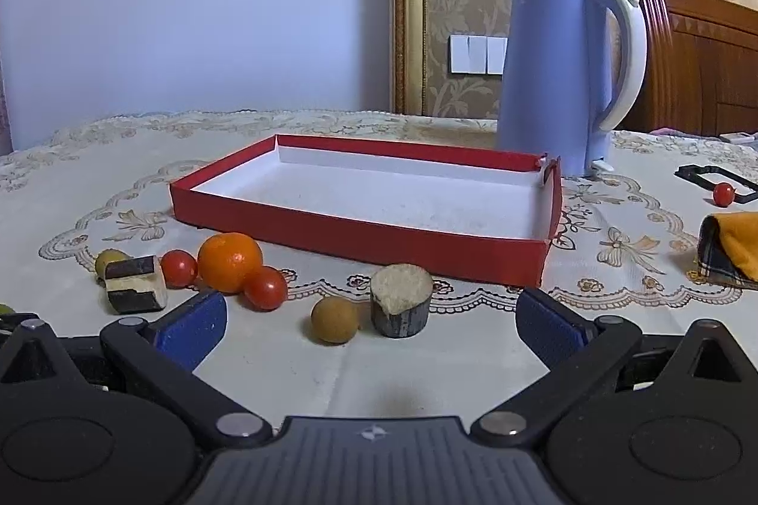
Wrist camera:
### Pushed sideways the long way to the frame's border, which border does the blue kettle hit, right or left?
Left.

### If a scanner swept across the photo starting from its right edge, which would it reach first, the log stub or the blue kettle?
The blue kettle.

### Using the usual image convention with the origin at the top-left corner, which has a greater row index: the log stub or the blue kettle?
The log stub.

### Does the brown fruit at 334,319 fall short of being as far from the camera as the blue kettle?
Yes.

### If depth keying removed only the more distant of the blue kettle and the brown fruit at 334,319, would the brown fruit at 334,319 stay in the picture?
Yes.

